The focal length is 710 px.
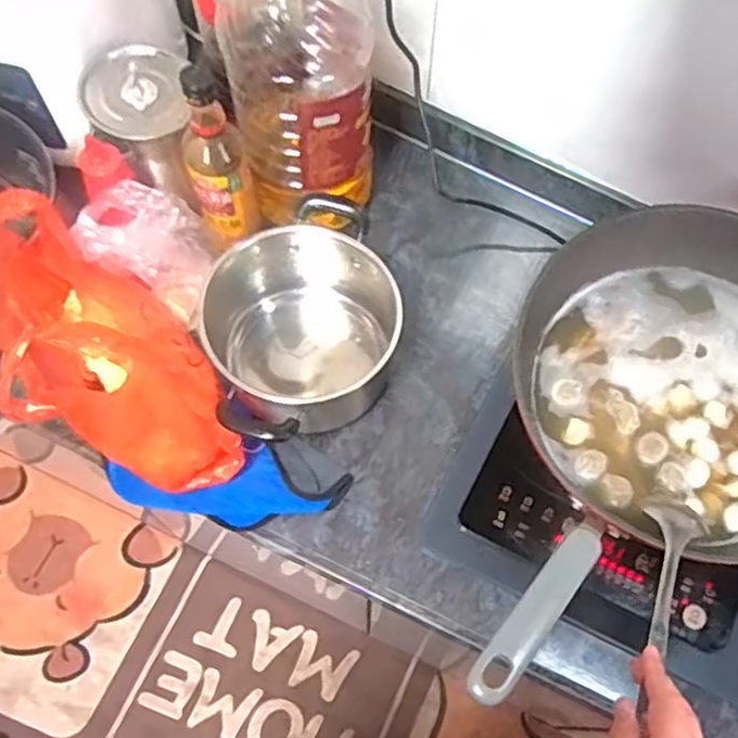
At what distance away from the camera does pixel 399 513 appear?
0.805 meters

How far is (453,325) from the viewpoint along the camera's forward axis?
3.037ft

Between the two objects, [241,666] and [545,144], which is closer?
[545,144]

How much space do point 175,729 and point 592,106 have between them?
136.4cm

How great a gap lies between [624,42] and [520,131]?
0.166 metres

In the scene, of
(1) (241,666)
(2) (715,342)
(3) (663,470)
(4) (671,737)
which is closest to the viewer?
(4) (671,737)

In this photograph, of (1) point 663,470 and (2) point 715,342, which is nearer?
(1) point 663,470

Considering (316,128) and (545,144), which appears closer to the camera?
(316,128)

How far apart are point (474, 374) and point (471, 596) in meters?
0.277

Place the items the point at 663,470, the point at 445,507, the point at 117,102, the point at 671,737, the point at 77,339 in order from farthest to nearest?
the point at 117,102 > the point at 445,507 > the point at 663,470 > the point at 77,339 > the point at 671,737

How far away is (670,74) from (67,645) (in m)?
1.506

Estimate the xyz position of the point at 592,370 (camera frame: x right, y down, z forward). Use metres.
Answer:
(0.230, 0.005, 0.715)

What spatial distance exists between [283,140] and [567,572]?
0.614 meters

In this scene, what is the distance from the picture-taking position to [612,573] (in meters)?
0.666

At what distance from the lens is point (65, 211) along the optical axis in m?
0.872

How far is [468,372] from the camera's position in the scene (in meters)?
0.891

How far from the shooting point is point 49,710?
1445 mm

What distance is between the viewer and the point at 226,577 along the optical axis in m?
1.584

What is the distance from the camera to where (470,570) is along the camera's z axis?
77.8 cm

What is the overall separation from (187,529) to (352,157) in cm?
104.0

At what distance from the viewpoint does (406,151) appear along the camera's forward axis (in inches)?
41.84

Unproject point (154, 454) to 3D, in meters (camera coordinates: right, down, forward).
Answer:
(-0.213, 0.093, 0.747)

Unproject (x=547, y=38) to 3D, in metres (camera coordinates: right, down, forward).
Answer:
(0.205, -0.357, 0.851)
